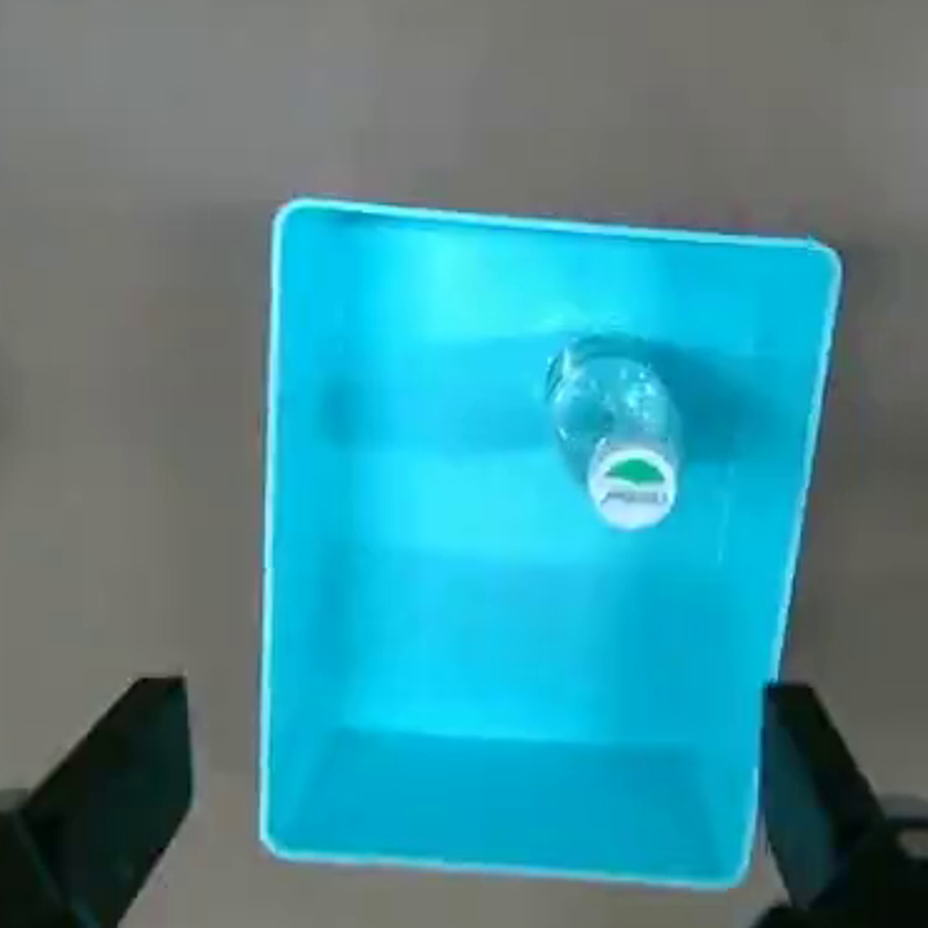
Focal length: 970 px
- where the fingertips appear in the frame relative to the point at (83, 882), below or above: above
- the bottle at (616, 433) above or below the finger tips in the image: above
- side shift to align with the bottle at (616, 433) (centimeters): right by 3.6
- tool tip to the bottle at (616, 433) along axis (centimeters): 21.1
